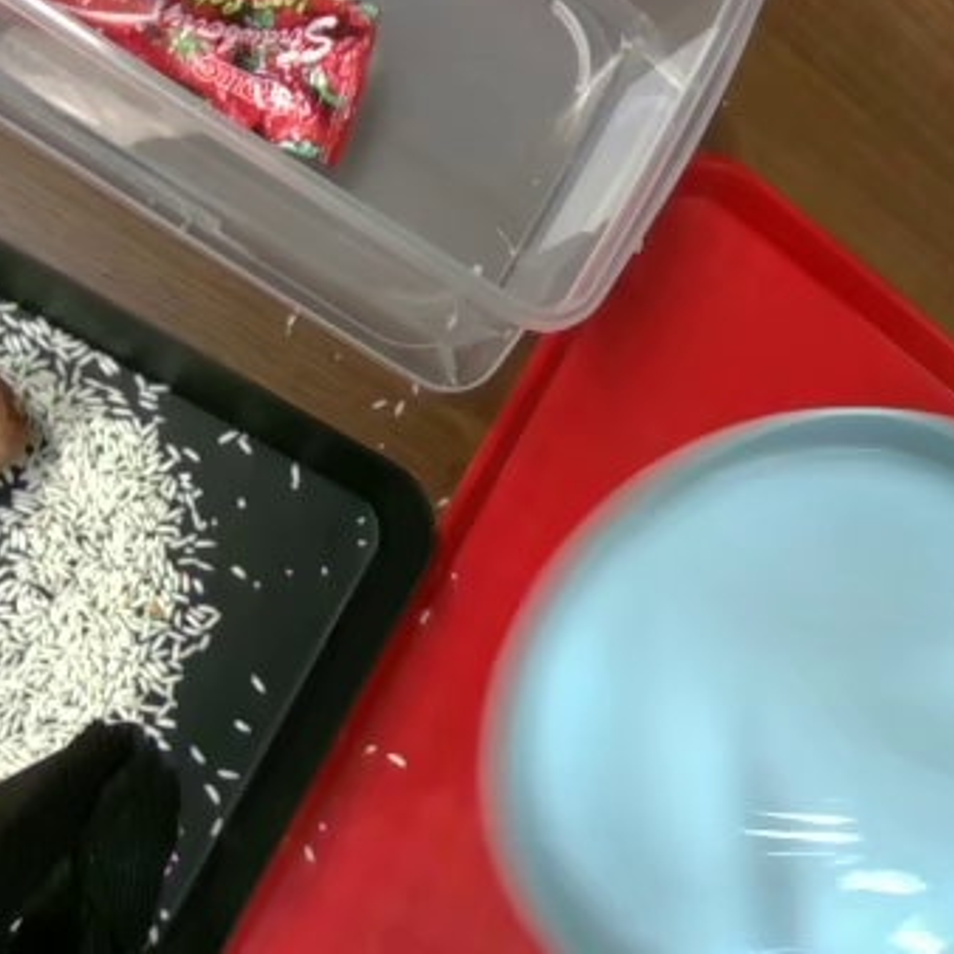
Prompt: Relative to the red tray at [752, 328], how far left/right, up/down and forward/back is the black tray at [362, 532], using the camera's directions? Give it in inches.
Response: 5.9 inches to the left, then 3.2 inches down, then 3.1 inches back.

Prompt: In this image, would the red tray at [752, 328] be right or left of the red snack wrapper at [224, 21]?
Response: Right.

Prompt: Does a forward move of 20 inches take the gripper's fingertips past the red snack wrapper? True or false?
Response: True.

